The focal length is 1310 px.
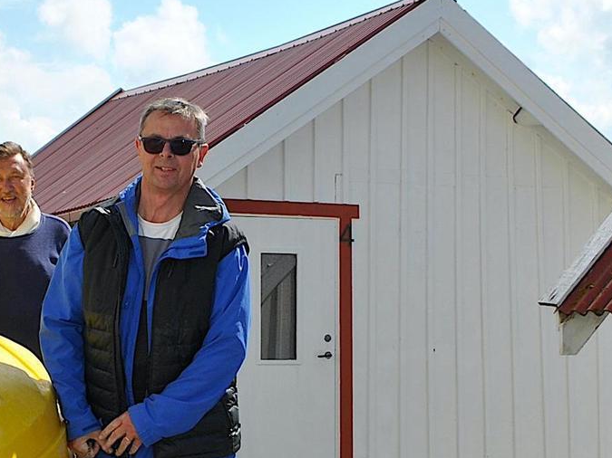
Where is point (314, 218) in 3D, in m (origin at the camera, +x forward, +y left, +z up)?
(10.37, -0.05, 0.08)

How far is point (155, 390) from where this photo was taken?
158 inches

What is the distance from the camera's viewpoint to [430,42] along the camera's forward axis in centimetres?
1104

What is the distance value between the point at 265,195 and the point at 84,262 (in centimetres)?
609

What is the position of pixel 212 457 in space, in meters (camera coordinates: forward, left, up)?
(4.05, 0.29, -0.71)

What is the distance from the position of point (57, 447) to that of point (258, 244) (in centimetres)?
595

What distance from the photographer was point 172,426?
3928 millimetres

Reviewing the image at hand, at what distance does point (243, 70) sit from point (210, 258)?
8.80 meters

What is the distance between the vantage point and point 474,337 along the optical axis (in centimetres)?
1123

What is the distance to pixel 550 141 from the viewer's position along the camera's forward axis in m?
11.7

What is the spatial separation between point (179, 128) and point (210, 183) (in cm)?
544

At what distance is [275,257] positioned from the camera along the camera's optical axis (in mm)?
10217

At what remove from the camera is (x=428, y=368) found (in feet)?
36.0

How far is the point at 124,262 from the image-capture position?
13.3 feet

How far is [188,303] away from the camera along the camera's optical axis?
159 inches

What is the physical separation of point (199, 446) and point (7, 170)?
6.29 feet

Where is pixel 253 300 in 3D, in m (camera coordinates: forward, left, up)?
(10.16, 0.41, -0.56)
